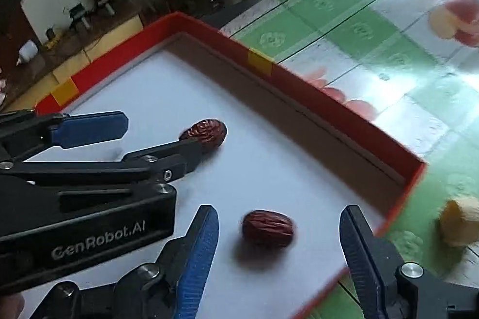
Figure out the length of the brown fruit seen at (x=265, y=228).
about 2.7 centimeters

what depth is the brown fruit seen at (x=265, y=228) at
about 14.2 centimeters

